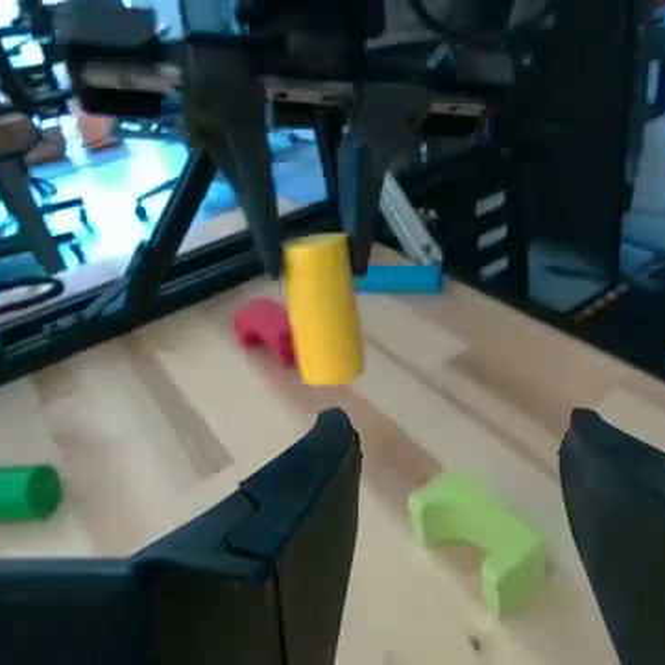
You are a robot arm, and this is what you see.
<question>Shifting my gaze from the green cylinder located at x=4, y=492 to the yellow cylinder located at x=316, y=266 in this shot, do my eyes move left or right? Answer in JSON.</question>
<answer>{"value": "right"}</answer>
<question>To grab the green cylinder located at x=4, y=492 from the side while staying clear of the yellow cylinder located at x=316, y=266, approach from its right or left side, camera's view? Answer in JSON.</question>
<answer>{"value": "left"}</answer>
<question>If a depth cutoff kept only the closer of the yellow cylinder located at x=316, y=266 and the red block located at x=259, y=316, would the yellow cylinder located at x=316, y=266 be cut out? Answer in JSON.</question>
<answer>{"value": "no"}</answer>
